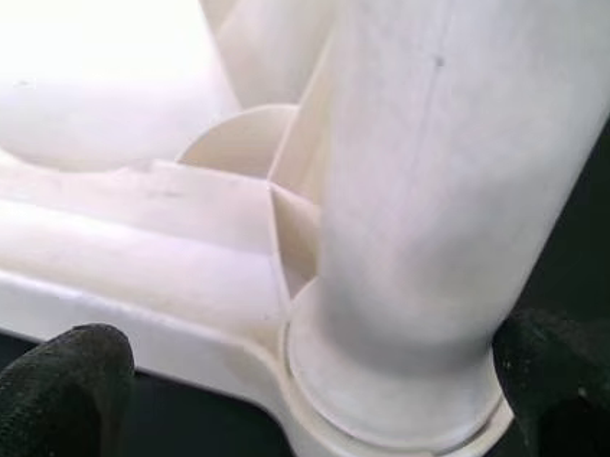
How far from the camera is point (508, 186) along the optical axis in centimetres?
7.5

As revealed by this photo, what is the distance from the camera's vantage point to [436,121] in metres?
0.071

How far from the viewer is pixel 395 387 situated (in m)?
0.105

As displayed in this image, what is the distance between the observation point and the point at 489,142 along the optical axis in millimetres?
71

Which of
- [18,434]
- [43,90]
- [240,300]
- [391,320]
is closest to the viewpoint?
[18,434]

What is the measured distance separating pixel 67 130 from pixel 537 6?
8.82 inches

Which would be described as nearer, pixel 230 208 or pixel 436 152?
pixel 436 152

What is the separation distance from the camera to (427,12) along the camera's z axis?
64 millimetres

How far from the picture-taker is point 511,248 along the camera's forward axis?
3.37 inches

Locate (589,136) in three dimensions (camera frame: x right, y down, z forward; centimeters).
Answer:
(3.4, -1.1, 7.3)

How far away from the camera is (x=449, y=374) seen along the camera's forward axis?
102 mm

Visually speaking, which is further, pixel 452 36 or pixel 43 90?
pixel 43 90

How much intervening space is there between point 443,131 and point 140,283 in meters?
0.091

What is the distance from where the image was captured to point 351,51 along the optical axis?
0.074 metres

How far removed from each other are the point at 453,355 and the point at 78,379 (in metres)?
0.060

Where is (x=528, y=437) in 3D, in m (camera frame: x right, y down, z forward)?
(0.034, 0.032, 0.091)

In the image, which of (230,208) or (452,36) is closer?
(452,36)

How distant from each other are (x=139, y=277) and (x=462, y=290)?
0.265 feet

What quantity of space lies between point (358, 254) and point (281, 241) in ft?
0.181

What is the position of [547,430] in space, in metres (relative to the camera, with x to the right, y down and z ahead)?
(0.034, 0.028, 0.082)

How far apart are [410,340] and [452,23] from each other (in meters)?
0.054

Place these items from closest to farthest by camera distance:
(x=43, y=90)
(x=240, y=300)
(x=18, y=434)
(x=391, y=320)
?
(x=18, y=434), (x=391, y=320), (x=240, y=300), (x=43, y=90)

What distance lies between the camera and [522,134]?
0.226 ft
